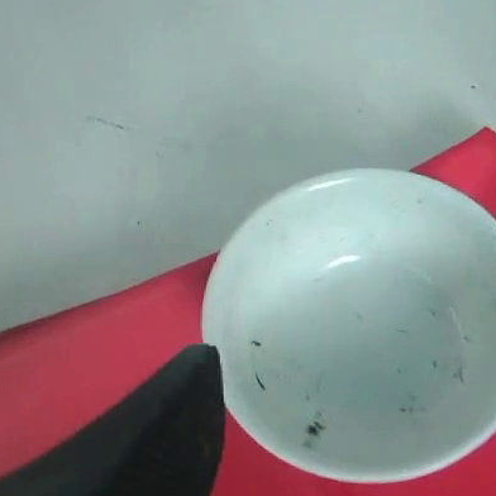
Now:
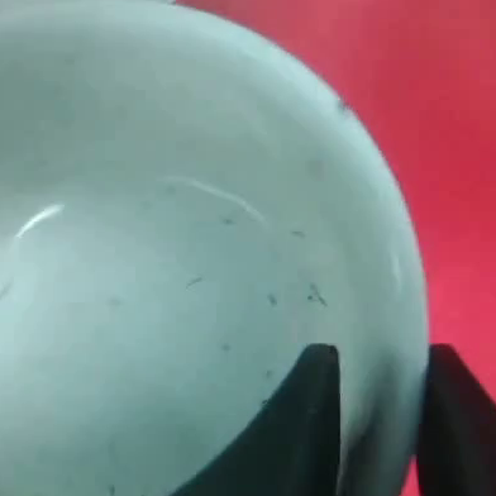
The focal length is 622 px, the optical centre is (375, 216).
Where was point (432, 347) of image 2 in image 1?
on the gripper
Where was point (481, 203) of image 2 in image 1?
out of view
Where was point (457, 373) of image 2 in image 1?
on the gripper
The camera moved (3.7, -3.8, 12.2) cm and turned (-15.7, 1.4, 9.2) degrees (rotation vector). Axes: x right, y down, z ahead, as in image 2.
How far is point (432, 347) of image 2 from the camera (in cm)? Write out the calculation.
Same point in image 1: it moves with the camera, so can't triangulate
Estimated depth ~ 11.3 cm
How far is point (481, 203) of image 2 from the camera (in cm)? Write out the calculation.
Same point in image 1: out of view, so can't triangulate
Estimated depth ~ 16.6 cm
